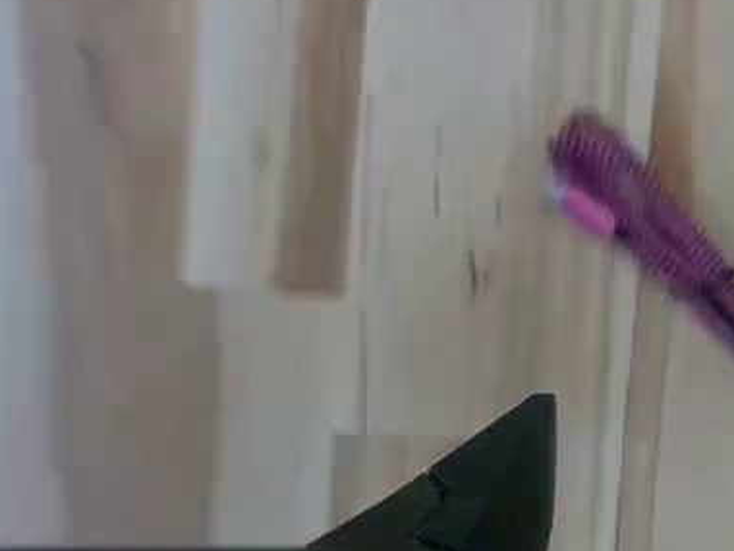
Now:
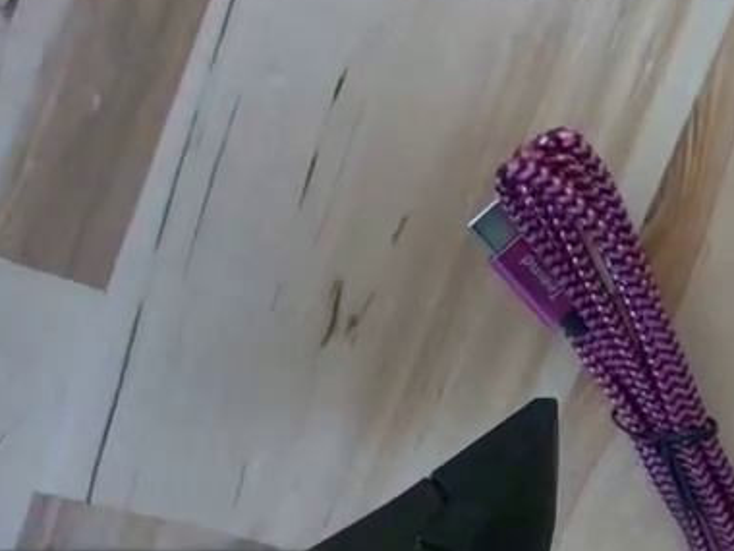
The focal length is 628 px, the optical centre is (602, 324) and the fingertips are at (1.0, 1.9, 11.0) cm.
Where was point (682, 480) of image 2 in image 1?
[728, 312]
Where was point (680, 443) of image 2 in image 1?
[719, 289]
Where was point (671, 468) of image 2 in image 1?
[717, 308]
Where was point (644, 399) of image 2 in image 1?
[683, 267]
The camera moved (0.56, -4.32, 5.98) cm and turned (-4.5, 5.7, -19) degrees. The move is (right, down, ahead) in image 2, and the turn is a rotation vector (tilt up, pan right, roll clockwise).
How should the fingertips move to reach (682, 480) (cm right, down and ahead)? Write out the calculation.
Match in image 1: (728, 312)
Lens distortion: small
Corrected for the turn = (728, 312) rotated by (4.5, -5.7, 19) degrees = (670, 295)
Parallax in y = 295 - 480 = -185 px
Pixels from centre = 295 - 324 = -29 px
Depth = (focal length * move down - pixels from centre * move ahead) / parallax = (628 * (-4.32) - (-29) * 5.98) / (-185) = (-2712.96 - (-173.42)) / (-185) = -2539.54 / (-185) = 13.7 cm
Right of the camera = (x - centre x) * depth / focal length = (682 - 602) * 13.7 / 628 = 1.7 cm
Down from the camera = (y - centre y) * depth / focal length = (480 - 324) * 13.7 / 628 = 3.4 cm
Offset = (right, down, depth) - fingertips = (1.7, 3.4, 13.7) - (1.0, 1.9, 11.0) = (0.7, 1.5, 2.7) cm
Between the fingers? no
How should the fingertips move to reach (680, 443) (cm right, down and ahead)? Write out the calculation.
Match in image 1: (719, 289)
Lens distortion: small
Corrected for the turn = (719, 289) rotated by (4.5, -5.7, 19) degrees = (670, 270)
Parallax in y = 270 - 443 = -173 px
Pixels from centre = 270 - 324 = -54 px
Depth = (focal length * move down - pixels from centre * move ahead) / parallax = (628 * (-4.32) - (-54) * 5.98) / (-173) = (-2712.96 - (-322.92)) / (-173) = -2390.04 / (-173) = 13.8 cm
Right of the camera = (x - centre x) * depth / focal length = (680 - 602) * 13.8 / 628 = 1.7 cm
Down from the camera = (y - centre y) * depth / focal length = (443 - 324) * 13.8 / 628 = 2.6 cm
Offset = (right, down, depth) - fingertips = (1.7, 2.6, 13.8) - (1.0, 1.9, 11.0) = (0.7, 0.7, 2.8) cm
Between the fingers? no
